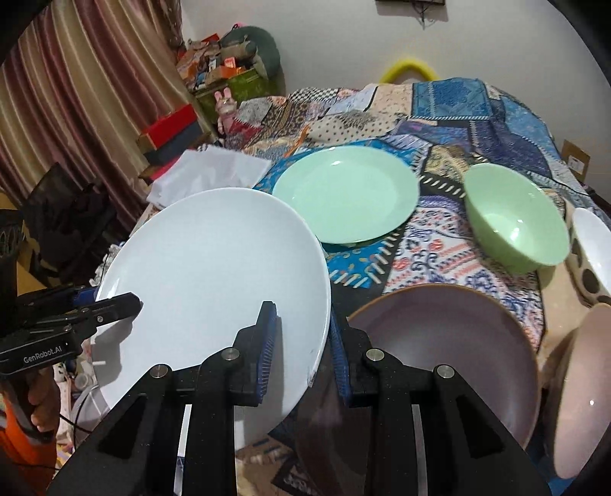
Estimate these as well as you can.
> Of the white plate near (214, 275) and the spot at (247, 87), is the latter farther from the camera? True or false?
True
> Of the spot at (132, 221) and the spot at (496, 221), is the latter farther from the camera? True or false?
False
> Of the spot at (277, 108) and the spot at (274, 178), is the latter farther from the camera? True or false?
False
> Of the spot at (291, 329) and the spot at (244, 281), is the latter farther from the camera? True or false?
True
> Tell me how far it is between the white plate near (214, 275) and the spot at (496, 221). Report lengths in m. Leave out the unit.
0.298
